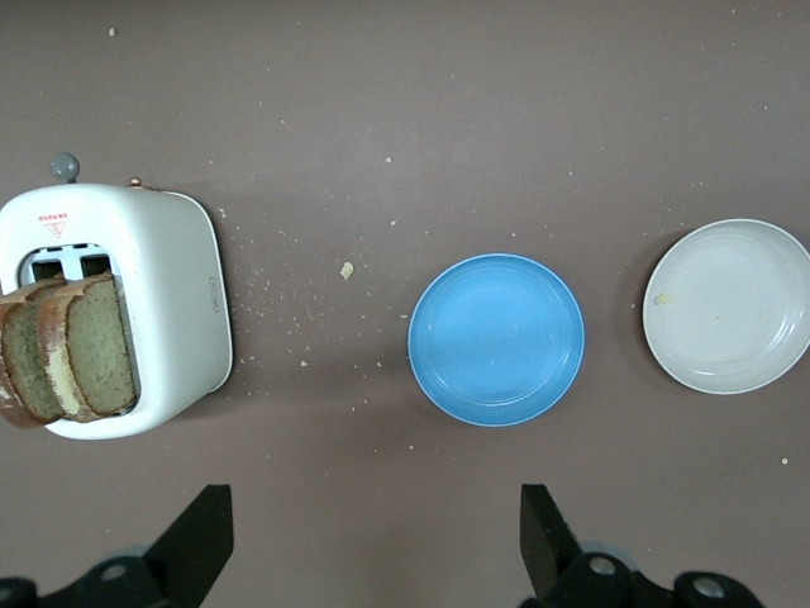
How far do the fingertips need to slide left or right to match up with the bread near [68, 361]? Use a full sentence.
For the fingers to line up with the bread near [68, 361], the hand should shift 231 millimetres left.
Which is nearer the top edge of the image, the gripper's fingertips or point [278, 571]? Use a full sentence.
The gripper's fingertips are nearer the top of the image than point [278, 571].
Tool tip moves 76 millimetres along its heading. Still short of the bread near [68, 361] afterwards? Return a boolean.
True
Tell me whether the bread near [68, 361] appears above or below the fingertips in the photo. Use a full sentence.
In the photo, the bread near [68, 361] is above the fingertips.
